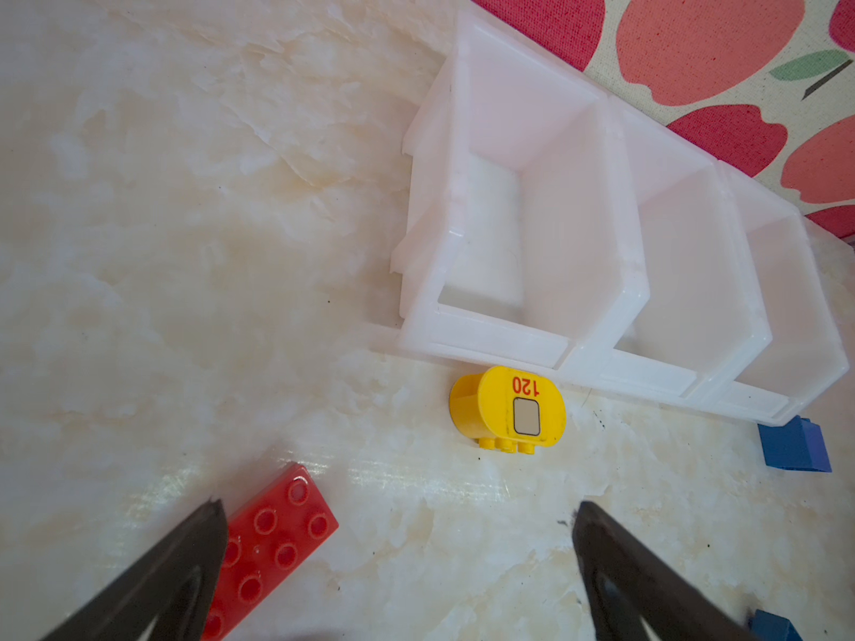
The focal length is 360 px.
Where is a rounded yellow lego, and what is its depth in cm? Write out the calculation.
Pixel: (507, 408)
Opposite edges: (450, 400), (566, 419)
Apparent size = √((566 - 450)² + (419 - 400)²) = 118 px
True size ≈ 7.1 cm
Distance = focal length · true size / apparent size = 360 · 7.1 / 118 = 21.7 cm
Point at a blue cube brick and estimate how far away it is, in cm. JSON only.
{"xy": [792, 444], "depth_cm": 32.4}
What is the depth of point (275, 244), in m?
0.210
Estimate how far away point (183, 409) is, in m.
0.170
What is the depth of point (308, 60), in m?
0.256
